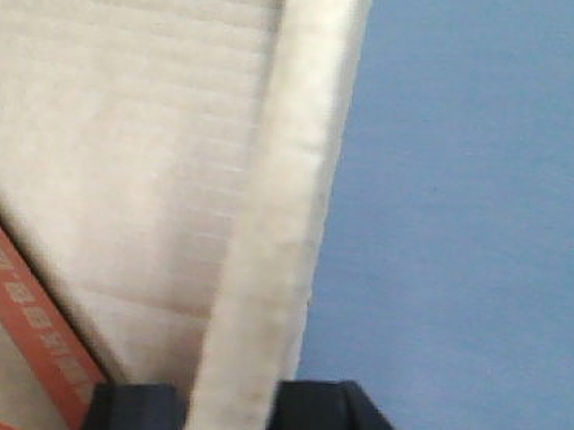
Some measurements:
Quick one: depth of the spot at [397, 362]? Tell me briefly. The spot at [397, 362] appears at a camera distance of 0.472 metres.
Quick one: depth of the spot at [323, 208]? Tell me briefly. The spot at [323, 208] appears at a camera distance of 0.090 metres.
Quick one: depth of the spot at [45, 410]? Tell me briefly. The spot at [45, 410] appears at a camera distance of 0.169 metres.
